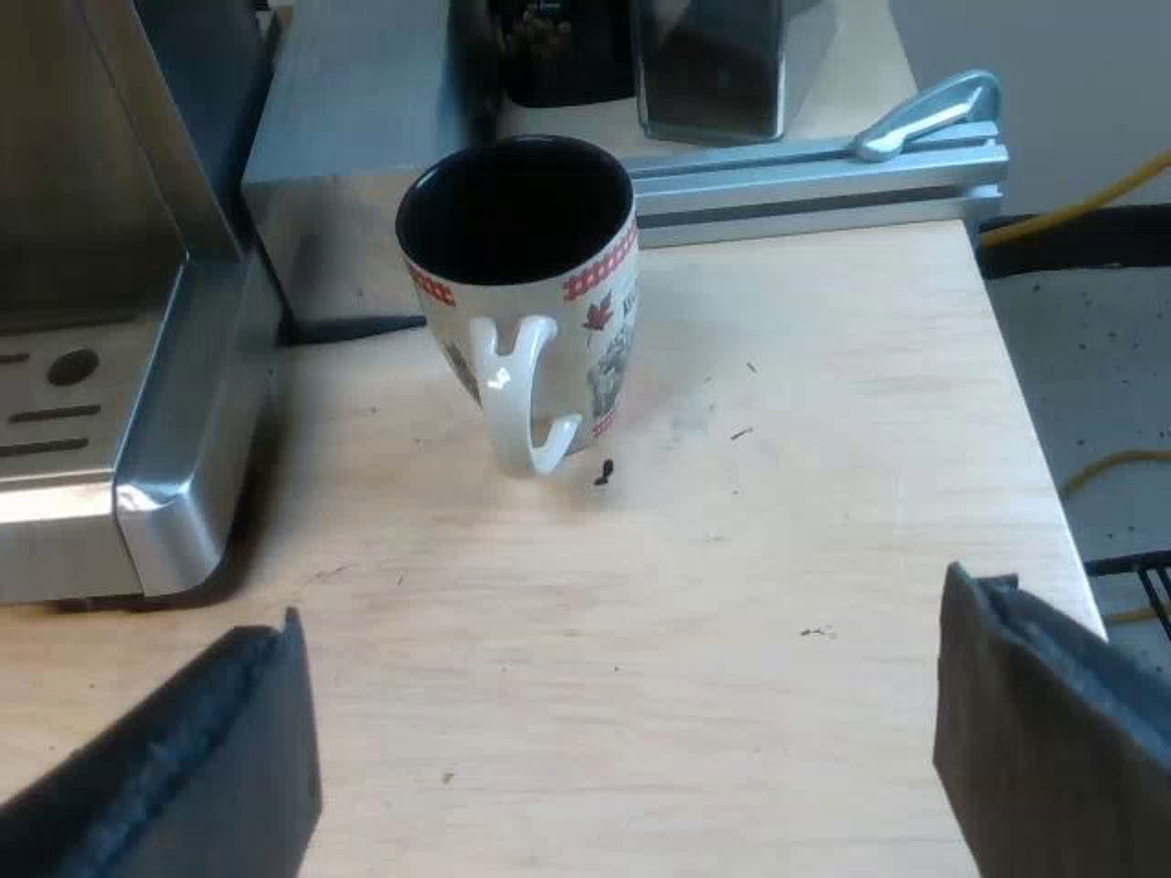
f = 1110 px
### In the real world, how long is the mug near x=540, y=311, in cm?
about 11.8 centimetres

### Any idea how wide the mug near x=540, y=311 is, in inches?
about 2.9 inches

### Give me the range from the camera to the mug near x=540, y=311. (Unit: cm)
about 36.2 centimetres

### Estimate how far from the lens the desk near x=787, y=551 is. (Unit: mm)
about 403 millimetres

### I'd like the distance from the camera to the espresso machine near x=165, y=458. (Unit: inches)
about 15.1 inches

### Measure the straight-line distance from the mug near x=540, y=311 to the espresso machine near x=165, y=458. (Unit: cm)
about 13.8 centimetres

